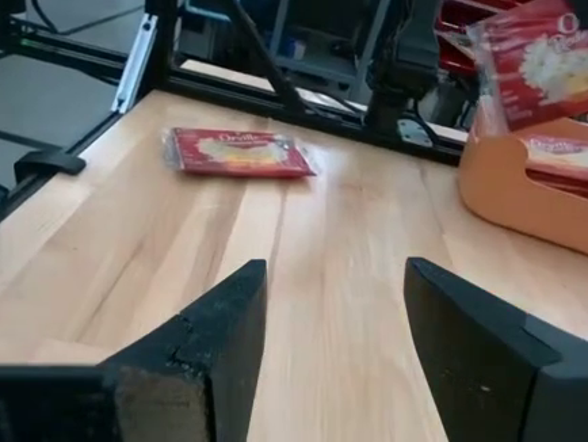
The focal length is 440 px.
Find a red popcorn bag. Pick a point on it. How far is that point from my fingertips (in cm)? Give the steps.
Where the fingertips would meet: at (334, 275), depth ≈ 10.9 cm
Red popcorn bag: at (255, 155), depth ≈ 52.1 cm
Forward = object depth − fingertip depth = 52.1 − 10.9 = 41.2 cm
Right of the fingertips ≈ -5.3 cm
Down from the fingertips ≈ -7.2 cm
Total distance = √(forward² + right² + down²) = √(41.2² + (-5.3)² + (-7.2)²) = 42.2 cm
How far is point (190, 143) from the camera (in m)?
0.507
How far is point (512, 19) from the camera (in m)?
0.358
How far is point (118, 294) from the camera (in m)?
0.321
